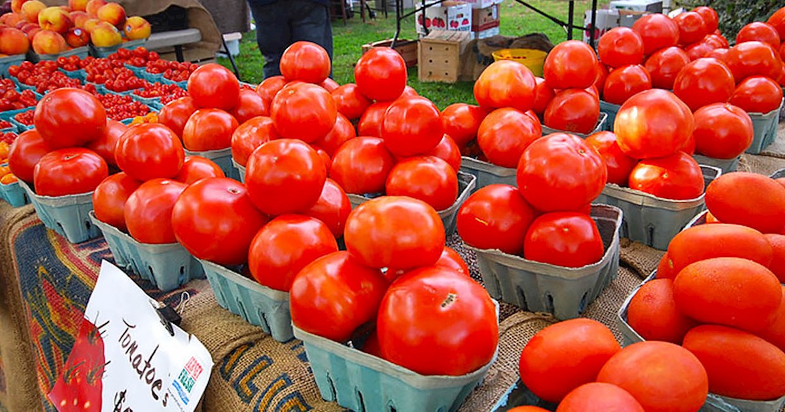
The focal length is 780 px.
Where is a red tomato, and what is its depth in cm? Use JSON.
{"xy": [438, 322], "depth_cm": 59.9}
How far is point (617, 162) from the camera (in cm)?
74.6
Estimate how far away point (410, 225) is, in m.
0.618
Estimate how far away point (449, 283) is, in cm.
60.7
